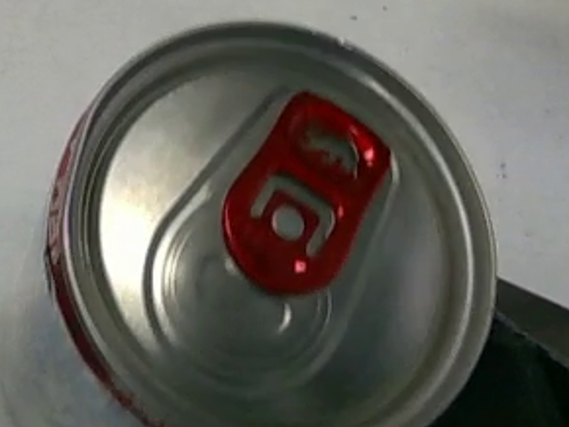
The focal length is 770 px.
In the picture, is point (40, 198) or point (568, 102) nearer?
point (40, 198)

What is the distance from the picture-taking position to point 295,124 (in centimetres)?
8.9

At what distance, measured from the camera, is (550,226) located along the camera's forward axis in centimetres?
27.3

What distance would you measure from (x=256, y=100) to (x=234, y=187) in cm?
1.2

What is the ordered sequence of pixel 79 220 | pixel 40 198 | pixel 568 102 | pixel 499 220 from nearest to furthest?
1. pixel 79 220
2. pixel 40 198
3. pixel 499 220
4. pixel 568 102

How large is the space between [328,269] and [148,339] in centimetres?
2.1

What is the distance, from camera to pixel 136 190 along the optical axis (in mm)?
82

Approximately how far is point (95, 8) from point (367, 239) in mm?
172

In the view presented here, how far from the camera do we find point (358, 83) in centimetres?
9.5

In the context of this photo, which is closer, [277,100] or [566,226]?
[277,100]

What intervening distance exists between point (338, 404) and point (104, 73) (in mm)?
168

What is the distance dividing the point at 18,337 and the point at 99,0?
0.108 m

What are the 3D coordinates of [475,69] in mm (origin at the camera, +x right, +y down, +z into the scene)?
(67, -52, 282)

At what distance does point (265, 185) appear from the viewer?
8.7cm

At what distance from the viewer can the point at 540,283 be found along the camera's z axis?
26.4 centimetres

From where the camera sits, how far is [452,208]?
0.095m

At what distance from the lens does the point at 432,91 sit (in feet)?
0.893

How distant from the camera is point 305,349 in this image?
0.084 meters

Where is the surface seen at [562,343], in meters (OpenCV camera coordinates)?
(0.029, 0.014, 0.090)

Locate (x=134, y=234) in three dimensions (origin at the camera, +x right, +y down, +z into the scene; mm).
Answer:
(-16, 2, 81)

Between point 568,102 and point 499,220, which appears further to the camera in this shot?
point 568,102

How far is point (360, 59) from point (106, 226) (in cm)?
3.8

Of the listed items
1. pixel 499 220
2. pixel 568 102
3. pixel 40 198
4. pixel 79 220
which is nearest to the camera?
pixel 79 220
